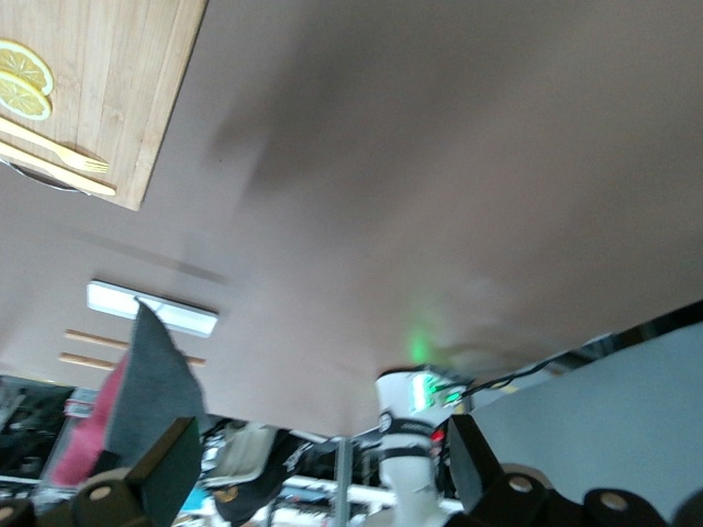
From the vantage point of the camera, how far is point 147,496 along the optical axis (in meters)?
0.113

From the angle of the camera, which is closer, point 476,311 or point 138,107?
point 138,107

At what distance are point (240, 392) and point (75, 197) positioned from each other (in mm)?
790

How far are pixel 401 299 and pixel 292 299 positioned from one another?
0.200 meters

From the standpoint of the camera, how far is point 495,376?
3.380 ft

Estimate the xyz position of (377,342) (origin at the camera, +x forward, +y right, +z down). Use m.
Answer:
(0.912, 0.050, 0.165)

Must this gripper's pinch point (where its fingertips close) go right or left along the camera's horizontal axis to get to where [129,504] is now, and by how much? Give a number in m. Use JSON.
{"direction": "left", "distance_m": 0.042}

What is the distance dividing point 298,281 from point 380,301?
0.155 metres

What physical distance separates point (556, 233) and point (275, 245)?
41.3cm

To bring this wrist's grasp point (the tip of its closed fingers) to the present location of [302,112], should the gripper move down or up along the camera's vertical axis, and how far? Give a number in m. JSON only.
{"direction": "up", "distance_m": 0.228}

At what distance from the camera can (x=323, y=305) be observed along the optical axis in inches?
31.45

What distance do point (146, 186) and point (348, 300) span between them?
0.382m

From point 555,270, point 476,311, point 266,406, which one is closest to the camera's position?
point 555,270

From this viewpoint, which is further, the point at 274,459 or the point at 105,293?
the point at 274,459

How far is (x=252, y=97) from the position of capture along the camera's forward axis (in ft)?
1.493

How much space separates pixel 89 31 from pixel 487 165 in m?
0.436

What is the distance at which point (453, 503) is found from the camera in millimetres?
1244

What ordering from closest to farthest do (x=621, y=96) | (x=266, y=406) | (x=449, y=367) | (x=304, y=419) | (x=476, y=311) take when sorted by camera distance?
(x=621, y=96) < (x=476, y=311) < (x=449, y=367) < (x=266, y=406) < (x=304, y=419)

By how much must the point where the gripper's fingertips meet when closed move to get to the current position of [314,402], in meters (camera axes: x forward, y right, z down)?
(1.097, -0.106, 0.348)

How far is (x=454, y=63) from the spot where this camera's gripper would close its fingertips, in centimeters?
37.3

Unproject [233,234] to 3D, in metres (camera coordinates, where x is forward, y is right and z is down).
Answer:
(0.644, -0.183, -0.047)

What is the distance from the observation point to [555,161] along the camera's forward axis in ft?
1.636

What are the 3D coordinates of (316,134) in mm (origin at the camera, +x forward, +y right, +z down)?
(489, -43, -151)

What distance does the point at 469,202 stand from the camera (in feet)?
1.838

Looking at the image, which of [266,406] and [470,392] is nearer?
[470,392]

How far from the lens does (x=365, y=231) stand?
621mm

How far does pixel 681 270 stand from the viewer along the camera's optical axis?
652 millimetres
